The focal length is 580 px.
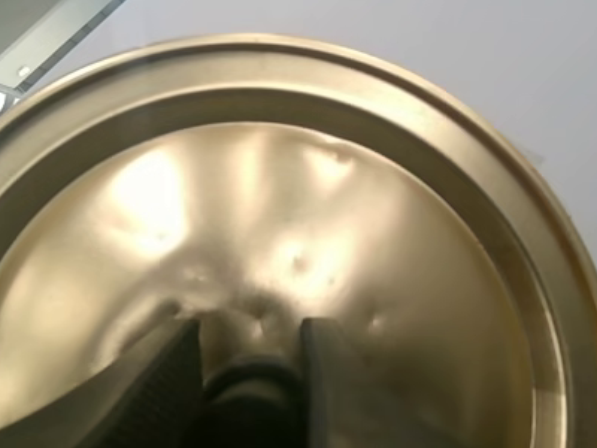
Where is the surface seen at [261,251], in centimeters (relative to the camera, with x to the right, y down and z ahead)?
(-0.8, 0.6, 13.6)

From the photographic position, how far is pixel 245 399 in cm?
11.6

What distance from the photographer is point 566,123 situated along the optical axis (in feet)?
1.184

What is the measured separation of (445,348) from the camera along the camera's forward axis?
14.0 centimetres

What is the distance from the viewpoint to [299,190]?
13.7 centimetres

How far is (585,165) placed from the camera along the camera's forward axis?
0.359 metres

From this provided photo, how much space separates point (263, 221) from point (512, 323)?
65 mm

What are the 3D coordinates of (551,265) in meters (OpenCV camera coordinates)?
(0.059, 0.010, 0.134)

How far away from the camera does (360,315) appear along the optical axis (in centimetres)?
13.8

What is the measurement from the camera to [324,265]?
13.7 cm

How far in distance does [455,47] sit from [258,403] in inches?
12.75

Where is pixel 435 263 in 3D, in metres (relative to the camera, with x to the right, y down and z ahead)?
(0.033, 0.009, 0.139)

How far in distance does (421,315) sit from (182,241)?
59mm

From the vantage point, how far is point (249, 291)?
0.446ft

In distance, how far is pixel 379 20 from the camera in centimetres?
39.0

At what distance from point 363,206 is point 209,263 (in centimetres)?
3.8
